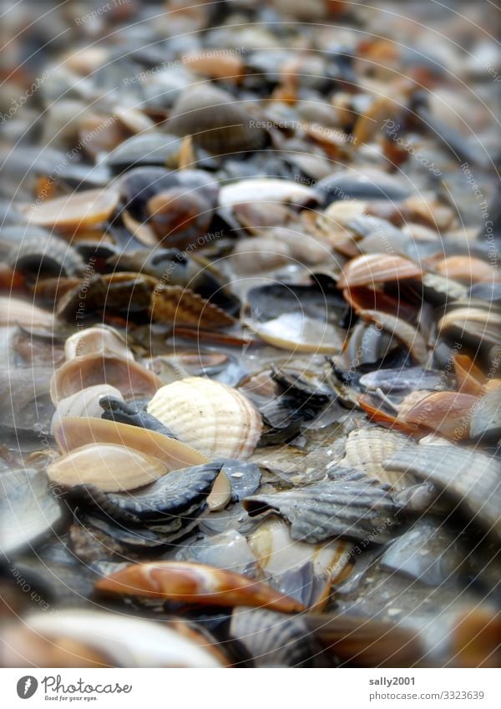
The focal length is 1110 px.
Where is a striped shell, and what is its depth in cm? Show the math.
Location: (208, 417)
Endpoints: (155, 394), (258, 438)
Size in the image = sqrt((258 - 155)^2 + (438 - 394)^2) = 112 px
Physical size ≈ 2.9 cm
Depth = focal length * physical size / size in the image = 1110 * 2.9 / 112 = 28.7 cm
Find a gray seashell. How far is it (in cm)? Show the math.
Location: (333, 509)
Endpoints: (245, 506), (397, 511)
Size in the image = sqrt((397 - 245)^2 + (511 - 506)^2) = 152 px
Physical size ≈ 3.4 cm
Depth = focal length * physical size / size in the image = 1110 * 3.4 / 152 = 24.8 cm
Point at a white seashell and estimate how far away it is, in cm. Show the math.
Location: (106, 468)
Endpoints: (48, 468), (166, 468)
Size in the image = 166 - 48 = 118 px
Physical size ≈ 2.7 cm
Depth = focal length * physical size / size in the image = 1110 * 2.7 / 118 = 25.4 cm
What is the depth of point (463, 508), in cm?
24.6
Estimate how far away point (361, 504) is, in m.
0.252
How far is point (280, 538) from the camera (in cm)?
24.7
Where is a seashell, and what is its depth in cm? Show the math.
Location: (194, 586)
Endpoints: (100, 579), (302, 606)
Size in the image = sqrt((302 - 100)^2 + (606 - 579)^2) = 204 px
Physical size ≈ 4.2 cm
Depth = focal length * physical size / size in the image = 1110 * 4.2 / 204 = 22.9 cm
